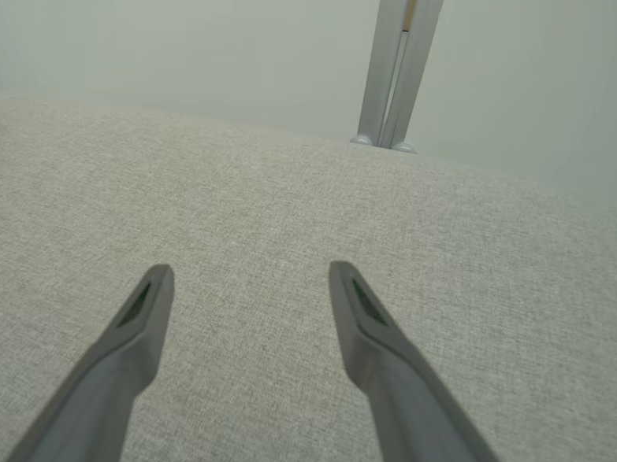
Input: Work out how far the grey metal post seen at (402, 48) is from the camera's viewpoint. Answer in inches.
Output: That's 22.3in.
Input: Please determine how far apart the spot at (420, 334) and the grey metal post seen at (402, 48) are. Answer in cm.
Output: Around 48.4cm.
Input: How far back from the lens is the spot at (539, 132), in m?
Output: It's roughly 0.580m from the lens.
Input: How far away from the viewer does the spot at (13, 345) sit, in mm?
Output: I'd estimate 161mm.
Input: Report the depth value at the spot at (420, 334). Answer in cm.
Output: 19.2cm or so.
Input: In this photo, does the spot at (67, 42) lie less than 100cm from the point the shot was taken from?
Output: yes
